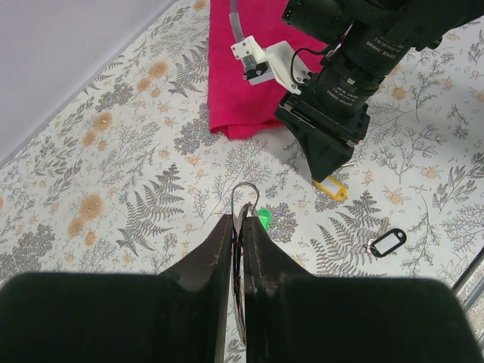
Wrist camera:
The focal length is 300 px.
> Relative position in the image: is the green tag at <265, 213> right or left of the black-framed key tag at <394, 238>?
left
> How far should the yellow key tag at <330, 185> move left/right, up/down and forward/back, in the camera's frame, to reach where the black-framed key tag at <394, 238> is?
6.8 cm right / 6.6 cm down / 4.4 cm back
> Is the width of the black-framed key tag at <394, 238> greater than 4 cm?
no
